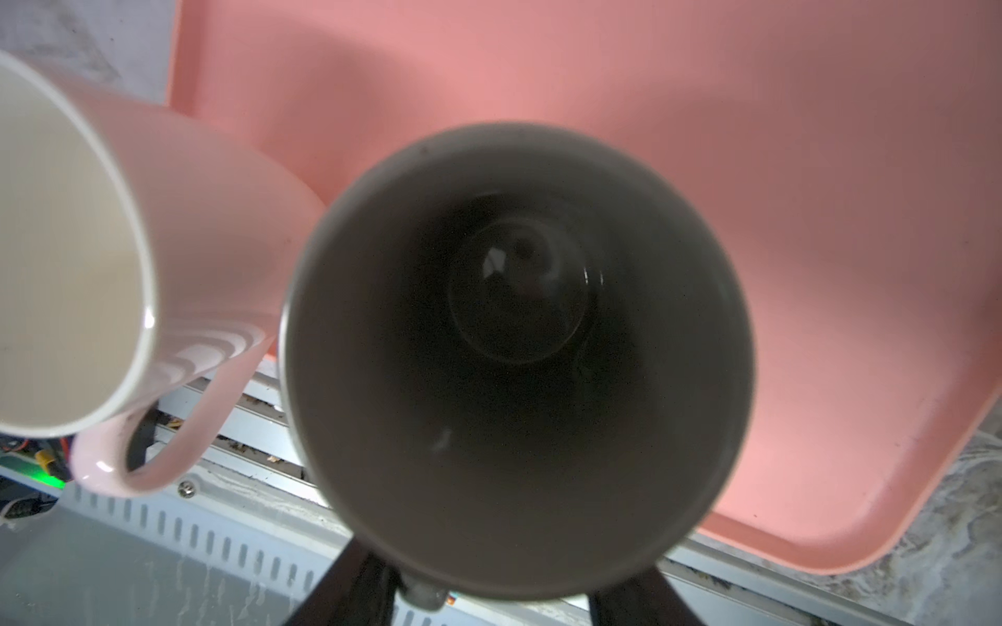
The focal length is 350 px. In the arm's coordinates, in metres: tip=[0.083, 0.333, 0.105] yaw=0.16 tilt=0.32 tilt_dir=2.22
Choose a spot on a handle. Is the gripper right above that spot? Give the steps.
Handle: at (102, 474)
Spot straight below the gripper: (489, 511)
Gap right in the image ≈ -0.115 m
Gap up in the image ≈ 0.003 m
Image right, in the arm's axes = (cos(yaw), sin(yaw)) = (cos(0.16), sin(0.16)) = (0.987, 0.159)
Image up, in the arm's axes = (-sin(yaw), cos(yaw)) = (-0.159, 0.987)
Move = gap right × image right + gap up × image up = -0.115 × (0.987, 0.159) + 0.003 × (-0.159, 0.987) = (-0.114, -0.015) m
Target = tip + move = (0.083, 0.333) + (-0.114, -0.015) = (-0.031, 0.318) m
Distance to move = √((-0.114)² + (-0.015)²) = 0.115 m
Lined up (within 0.02 m)? 0.115 ≥ 0.02, so no
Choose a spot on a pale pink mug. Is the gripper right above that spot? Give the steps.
Pale pink mug: at (154, 225)
Spot straight below the gripper: (489, 511)
Gap right in the image ≈ -0.071 m
Gap up in the image ≈ 0.070 m
Image right, in the arm's axes = (cos(yaw), sin(yaw)) = (cos(0.16), sin(0.16)) = (0.987, 0.159)
Image up, in the arm's axes = (-sin(yaw), cos(yaw)) = (-0.159, 0.987)
Move = gap right × image right + gap up × image up = -0.071 × (0.987, 0.159) + 0.070 × (-0.159, 0.987) = (-0.081, 0.058) m
Target = tip + move = (0.083, 0.333) + (-0.081, 0.058) = (0.002, 0.391) m
Distance to move = √((-0.081)² + 0.058²) = 0.100 m
Lined up (within 0.02 m)? 0.100 ≥ 0.02, so no
